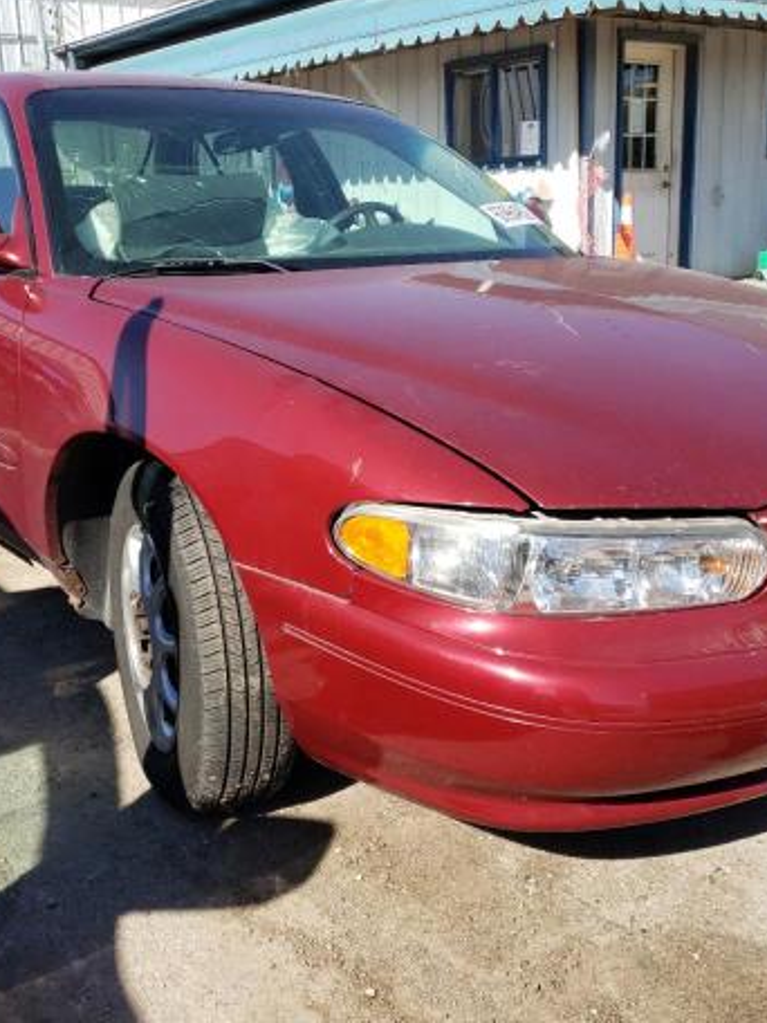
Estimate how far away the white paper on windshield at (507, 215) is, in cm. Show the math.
Edges: (480, 208), (542, 222)
Real size ≈ 18.8 cm
Size in the image = sqrt((542 - 480)^2 + (222 - 208)^2) = 64 px
Focal length ≈ 1160 px
Depth = focal length * real size / size in the image = 1160 * 18.8 / 64 = 340.8 cm
